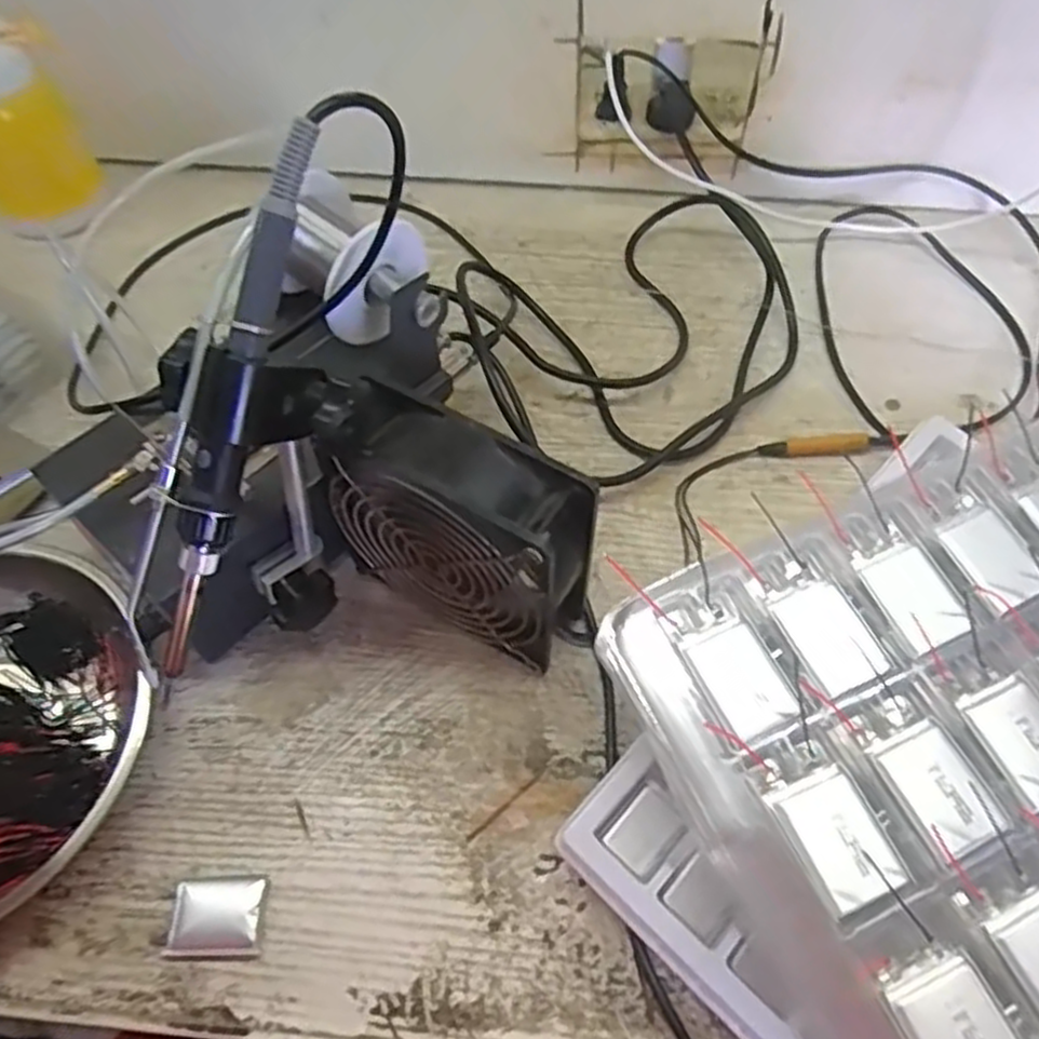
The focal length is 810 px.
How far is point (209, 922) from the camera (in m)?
0.342
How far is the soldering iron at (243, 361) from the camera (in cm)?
28.5
